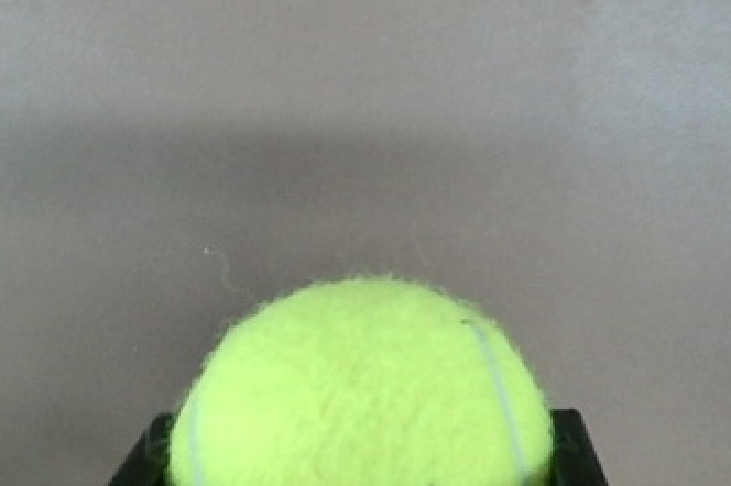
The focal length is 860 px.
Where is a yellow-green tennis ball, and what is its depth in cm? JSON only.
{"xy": [362, 436], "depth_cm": 11.7}
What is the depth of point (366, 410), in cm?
11.9
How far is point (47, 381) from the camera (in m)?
0.332
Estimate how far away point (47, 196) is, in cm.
32.9
